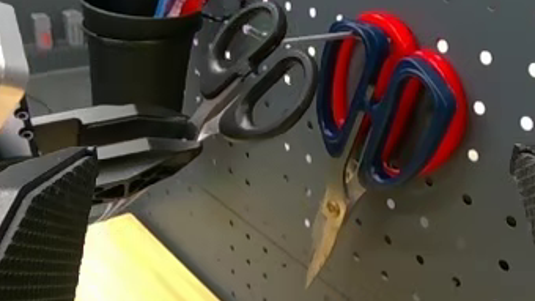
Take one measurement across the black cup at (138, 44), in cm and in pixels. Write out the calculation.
True span ≈ 6.2 cm
Edges: (87, 39), (189, 49)
Span in the image = √((189 - 87)² + (49 - 39)²) = 102 px
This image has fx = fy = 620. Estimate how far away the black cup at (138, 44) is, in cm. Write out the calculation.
Distance from the camera = focal length × true span / span in the image = 620 × 6.2 / 102 = 37.7 cm
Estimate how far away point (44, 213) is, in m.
0.08
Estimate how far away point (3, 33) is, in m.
0.19
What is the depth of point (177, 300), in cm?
54.8
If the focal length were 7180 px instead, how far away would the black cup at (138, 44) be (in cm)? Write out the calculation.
Distance from the camera = focal length × true span / span in the image = 7180 × 6.2 / 102 = 436.4 cm
